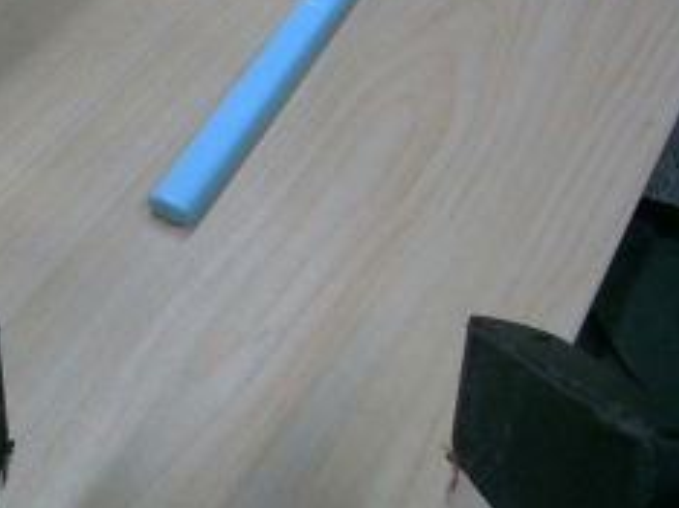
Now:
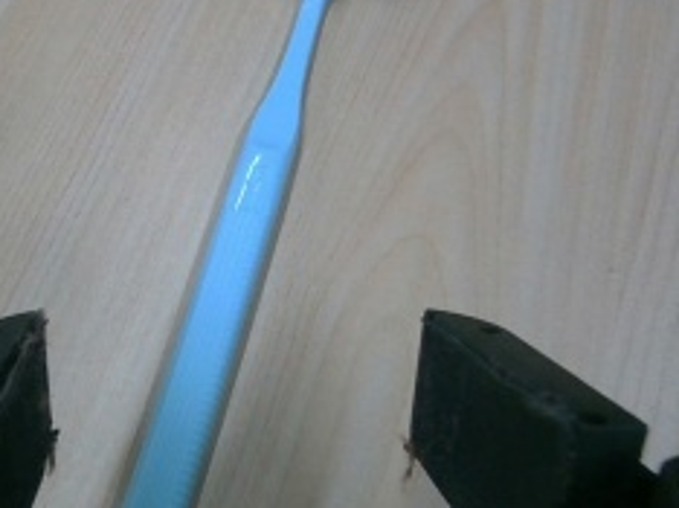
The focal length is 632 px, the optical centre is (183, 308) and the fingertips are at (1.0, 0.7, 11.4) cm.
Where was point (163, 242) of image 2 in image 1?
[245, 27]
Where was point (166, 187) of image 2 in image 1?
out of view
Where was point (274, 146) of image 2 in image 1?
out of view
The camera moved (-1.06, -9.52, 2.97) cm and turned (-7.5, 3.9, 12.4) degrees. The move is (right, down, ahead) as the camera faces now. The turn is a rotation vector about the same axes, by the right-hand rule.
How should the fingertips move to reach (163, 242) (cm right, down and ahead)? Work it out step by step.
Match in image 1: (245, 27)
Lens distortion: small
Without the rotation = (245, 27) rotated by (7.5, -3.9, -12.4) degrees = (130, -81)
Parallax in y = -81 - 242 = -323 px
Pixels from centre = -81 - 308 = -389 px
Depth = (focal length * move down - pixels from centre * move ahead) / parallax = (632 * (-9.52) - (-389) * 2.97) / (-323) = (-6016.64 - (-1155.33)) / (-323) = -4861.31 / (-323) = 15.1 cm
Right of the camera = (x - centre x) * depth / focal length = (163 - 183) * 15.1 / 632 = -0.5 cm
Down from the camera = (y - centre y) * depth / focal length = (242 - 308) * 15.1 / 632 = -1.6 cm
From the fingertips = (right, down, depth) - fingertips = (-0.5, -1.6, 15.1) - (1.0, 0.7, 11.4) = (-1.5, -2.3, 3.7) cm
Between the fingers? no
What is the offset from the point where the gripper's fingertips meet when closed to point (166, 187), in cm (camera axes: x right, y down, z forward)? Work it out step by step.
Match in image 1: out of view, so can't triangulate
Estimated depth ~ 15.5 cm
Right of the camera = (x - centre x) * depth / focal length = (166 - 183) * 15.5 / 632 = -0.4 cm
Down from the camera = (y - centre y) * depth / focal length = (187 - 308) * 15.5 / 632 = -3.0 cm
From the fingertips = (right, down, depth) - fingertips = (-0.4, -3.0, 15.5) - (1.0, 0.7, 11.4) = (-1.4, -3.7, 4.1) cm
Between the fingers? no
